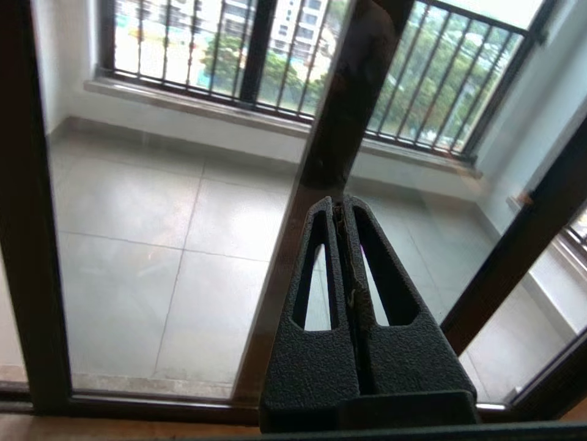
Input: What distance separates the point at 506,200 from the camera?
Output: 0.731 m from the camera.
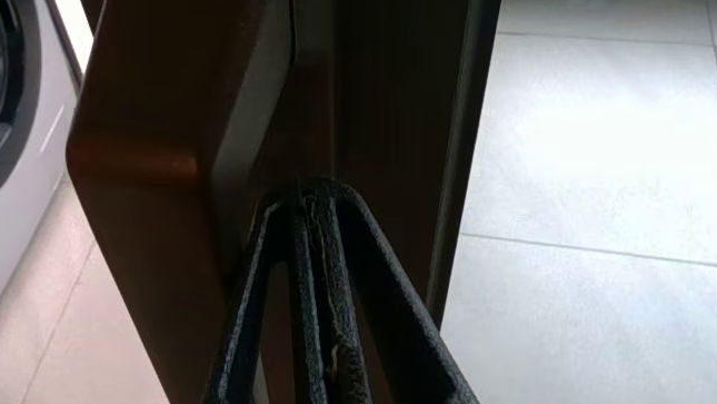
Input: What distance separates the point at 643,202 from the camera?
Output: 1.350 m from the camera.
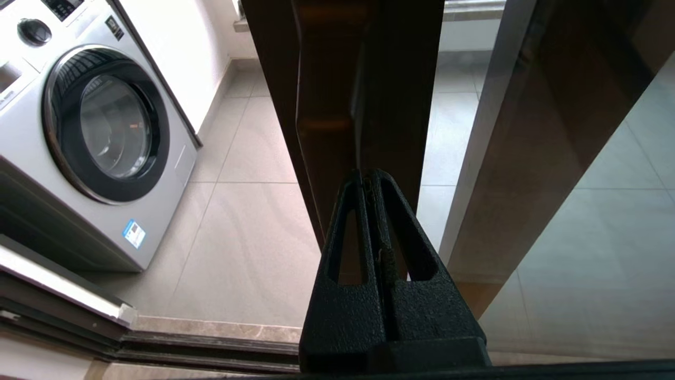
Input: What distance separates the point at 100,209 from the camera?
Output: 1.008 m from the camera.
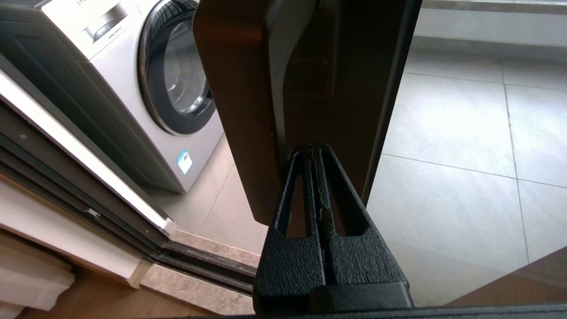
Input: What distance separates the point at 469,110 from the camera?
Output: 1.285 m from the camera.
